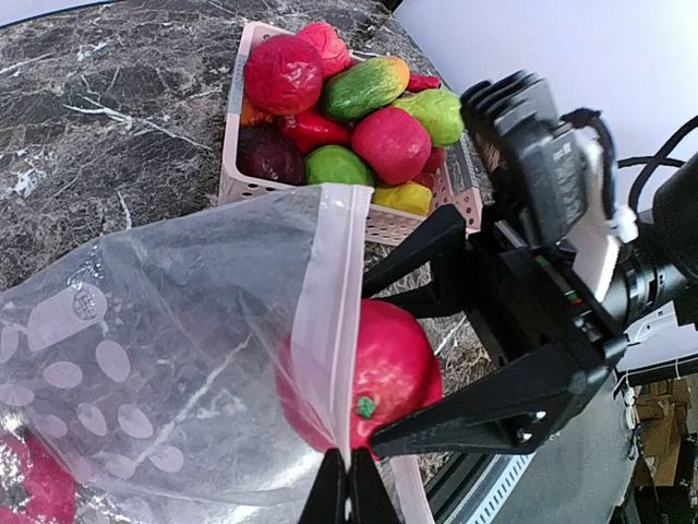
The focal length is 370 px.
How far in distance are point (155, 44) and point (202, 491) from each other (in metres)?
0.465

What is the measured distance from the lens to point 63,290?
228 millimetres

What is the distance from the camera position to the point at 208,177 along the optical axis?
0.347 metres

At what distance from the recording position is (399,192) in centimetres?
36.6

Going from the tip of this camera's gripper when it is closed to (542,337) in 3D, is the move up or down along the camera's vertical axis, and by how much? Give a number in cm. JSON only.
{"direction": "up", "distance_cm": 2.5}

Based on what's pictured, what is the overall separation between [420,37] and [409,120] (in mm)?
548

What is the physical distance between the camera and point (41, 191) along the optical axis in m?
0.255

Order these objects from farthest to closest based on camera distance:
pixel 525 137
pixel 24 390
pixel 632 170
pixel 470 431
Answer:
pixel 632 170
pixel 24 390
pixel 470 431
pixel 525 137

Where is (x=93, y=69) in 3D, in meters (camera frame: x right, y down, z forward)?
(-0.270, -0.213, 0.310)

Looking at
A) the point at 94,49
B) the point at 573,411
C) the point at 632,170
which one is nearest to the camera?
the point at 573,411

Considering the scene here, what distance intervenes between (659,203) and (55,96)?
49.2 centimetres

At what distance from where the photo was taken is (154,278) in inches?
9.75

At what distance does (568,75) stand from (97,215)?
750 mm

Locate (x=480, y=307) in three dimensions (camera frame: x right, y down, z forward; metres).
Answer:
(0.075, 0.023, 0.189)

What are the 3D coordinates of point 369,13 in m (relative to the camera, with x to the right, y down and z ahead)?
(0.058, -0.489, 0.620)

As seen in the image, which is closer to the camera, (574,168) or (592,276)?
(574,168)

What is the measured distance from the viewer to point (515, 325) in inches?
6.44

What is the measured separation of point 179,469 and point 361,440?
6.90 inches

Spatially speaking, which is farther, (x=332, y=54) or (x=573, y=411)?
(x=332, y=54)

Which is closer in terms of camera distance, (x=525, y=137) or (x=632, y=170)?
(x=525, y=137)

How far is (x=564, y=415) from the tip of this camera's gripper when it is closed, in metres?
0.083

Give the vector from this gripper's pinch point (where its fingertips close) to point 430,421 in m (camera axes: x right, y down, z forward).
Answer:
(0.029, 0.001, 0.028)

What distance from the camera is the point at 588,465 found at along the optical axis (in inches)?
20.33

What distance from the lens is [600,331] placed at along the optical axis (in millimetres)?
116

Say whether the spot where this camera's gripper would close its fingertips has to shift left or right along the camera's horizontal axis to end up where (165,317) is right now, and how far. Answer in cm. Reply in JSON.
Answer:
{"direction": "left", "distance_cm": 12.8}

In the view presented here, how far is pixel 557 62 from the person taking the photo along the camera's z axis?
54.4cm

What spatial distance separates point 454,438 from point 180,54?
465mm
